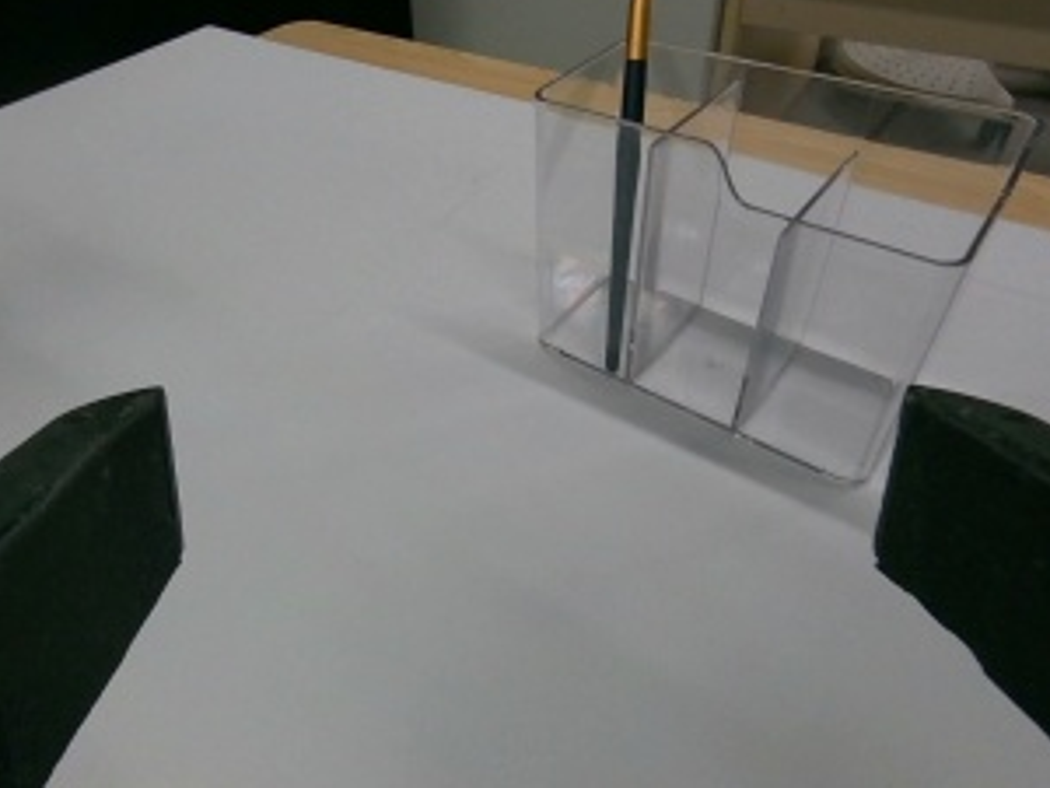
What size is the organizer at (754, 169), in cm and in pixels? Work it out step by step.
Real span ≈ 12.5 cm
Edges: (535, 116), (946, 304)
Apparent span = sqrt((946 - 535)^2 + (304 - 116)^2) = 452 px
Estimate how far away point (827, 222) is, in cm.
24.0
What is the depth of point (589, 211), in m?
0.245
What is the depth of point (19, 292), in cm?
35.6
